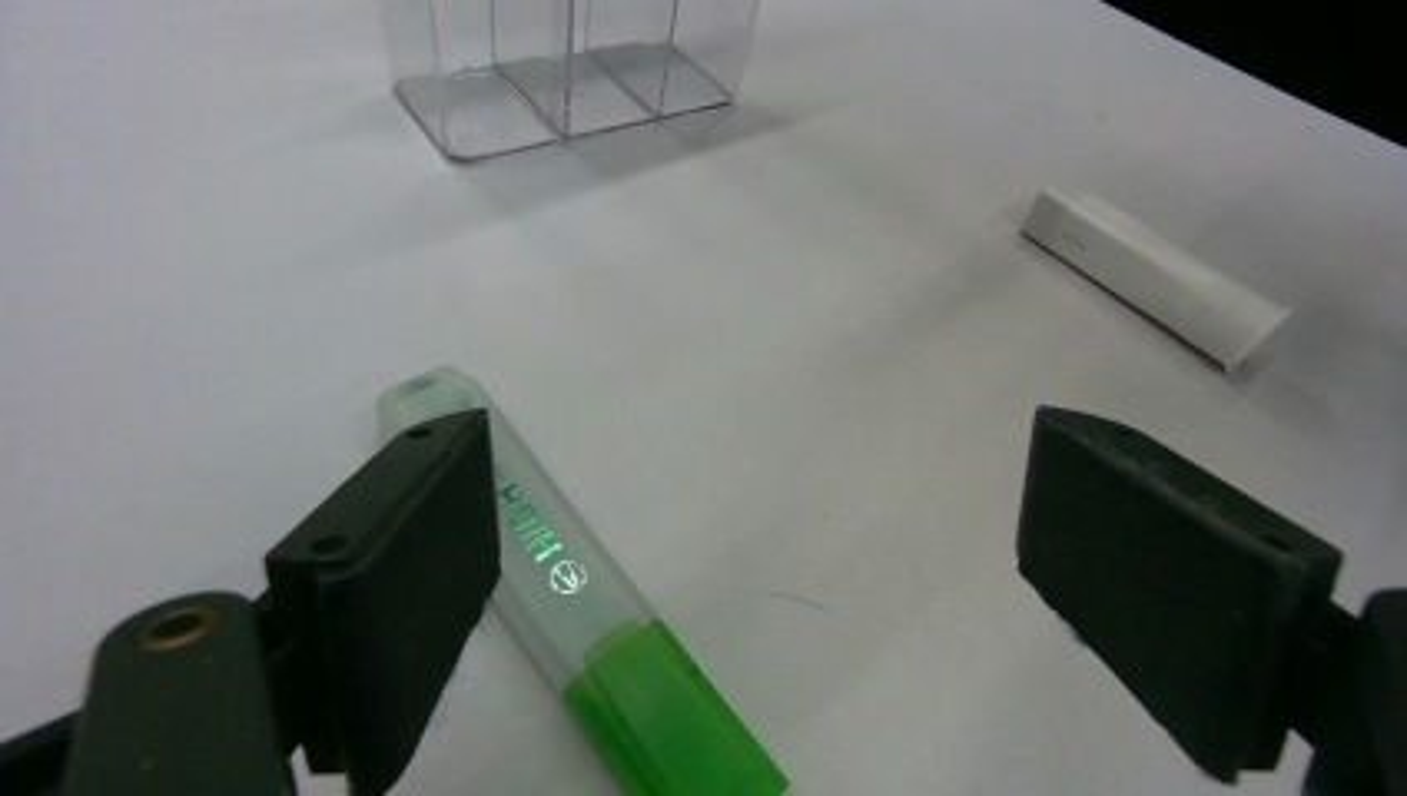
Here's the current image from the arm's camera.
(1) What is the true length of the white flat stick, not its size in pixels?
Solution: 9.0 cm
(2) What's the spatial distance between the white flat stick located at [1153, 280] and the green highlighter located at [572, 605]?
Solution: 22.7 cm
(3) Planning a pinch grasp on the white flat stick: how wide is it?
Solution: 2.4 cm
(4) Which has the larger depth value, the green highlighter or the white flat stick?
Solution: the white flat stick
